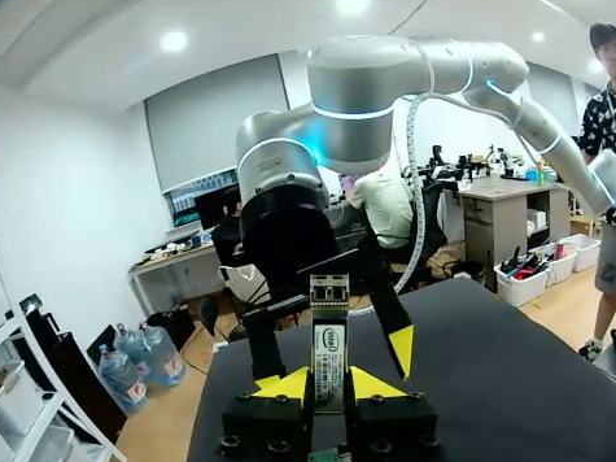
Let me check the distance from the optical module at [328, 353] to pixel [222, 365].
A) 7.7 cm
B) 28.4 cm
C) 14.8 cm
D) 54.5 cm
D
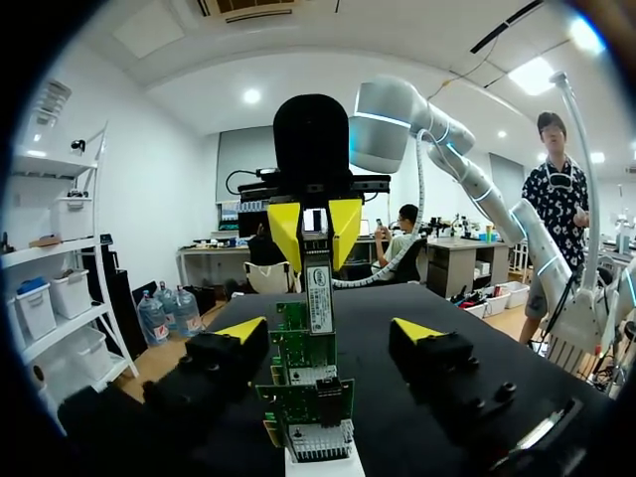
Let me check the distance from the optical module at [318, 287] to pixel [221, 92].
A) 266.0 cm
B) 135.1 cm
A
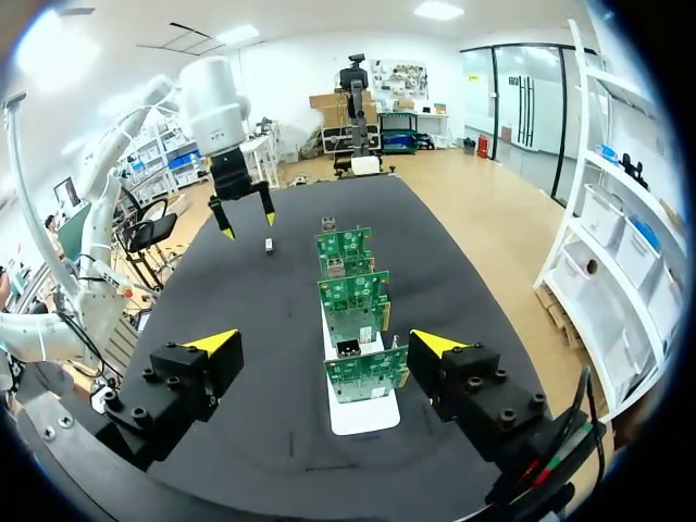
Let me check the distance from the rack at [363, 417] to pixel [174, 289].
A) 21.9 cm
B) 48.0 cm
B
